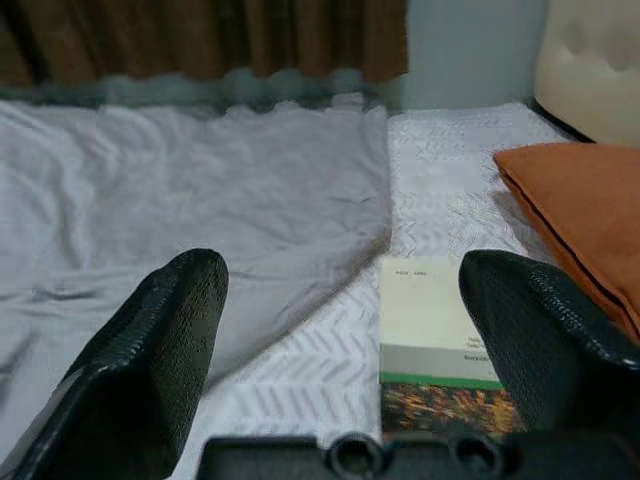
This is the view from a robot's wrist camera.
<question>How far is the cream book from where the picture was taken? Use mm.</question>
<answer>440 millimeters</answer>
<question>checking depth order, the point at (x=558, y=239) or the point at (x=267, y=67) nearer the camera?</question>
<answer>the point at (x=558, y=239)</answer>
